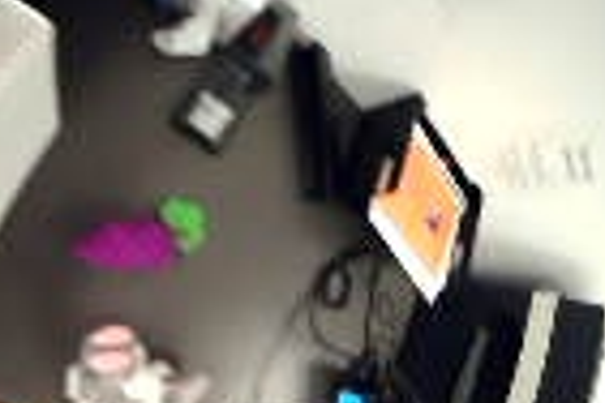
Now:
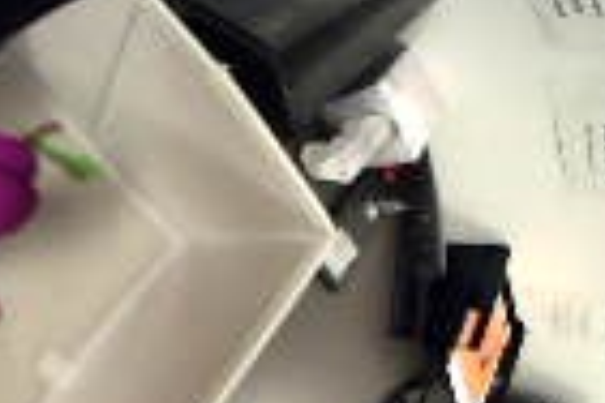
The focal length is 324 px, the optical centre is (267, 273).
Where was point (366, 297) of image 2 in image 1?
[266, 163]
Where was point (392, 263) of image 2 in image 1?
[288, 130]
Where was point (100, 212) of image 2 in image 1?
out of view
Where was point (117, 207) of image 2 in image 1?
out of view
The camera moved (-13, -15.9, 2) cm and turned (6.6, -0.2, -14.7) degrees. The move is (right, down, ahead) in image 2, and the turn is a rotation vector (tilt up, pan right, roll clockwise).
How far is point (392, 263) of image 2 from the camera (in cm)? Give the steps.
Same point in image 1: (288, 130)
Lens distortion: too large to triangulate
Depth ~ 56.4 cm
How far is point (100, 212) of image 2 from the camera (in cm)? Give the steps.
Same point in image 1: out of view, so can't triangulate
Depth ~ 26.7 cm
